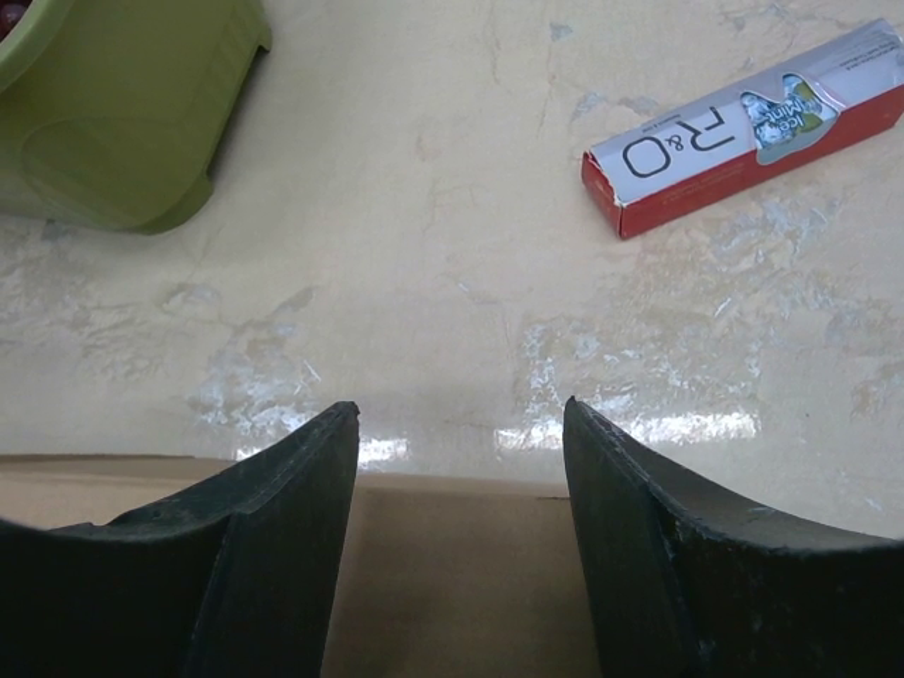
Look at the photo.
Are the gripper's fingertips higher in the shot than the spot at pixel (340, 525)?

Yes.

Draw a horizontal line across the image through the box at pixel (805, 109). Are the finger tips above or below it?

Below.

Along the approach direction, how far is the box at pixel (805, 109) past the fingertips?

22.4 centimeters.

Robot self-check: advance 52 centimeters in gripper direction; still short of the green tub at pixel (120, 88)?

No.

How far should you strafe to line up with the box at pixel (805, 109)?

Right 19.7 centimeters.

